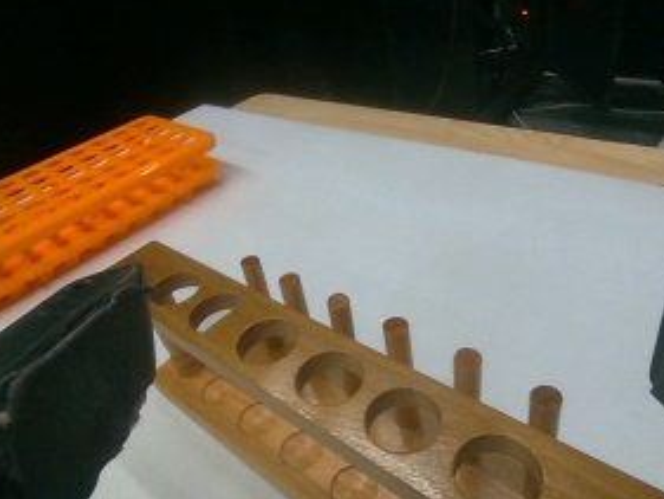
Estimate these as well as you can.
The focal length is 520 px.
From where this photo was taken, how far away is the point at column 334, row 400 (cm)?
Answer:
17.4 cm.
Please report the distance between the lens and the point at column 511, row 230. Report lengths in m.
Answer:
0.352 m.
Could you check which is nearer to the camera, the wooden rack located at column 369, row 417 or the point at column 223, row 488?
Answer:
The wooden rack located at column 369, row 417.
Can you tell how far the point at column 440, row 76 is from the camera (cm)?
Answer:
157.0 cm.
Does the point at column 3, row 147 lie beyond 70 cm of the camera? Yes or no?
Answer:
Yes.
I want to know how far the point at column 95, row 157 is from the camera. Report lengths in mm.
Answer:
473 mm.
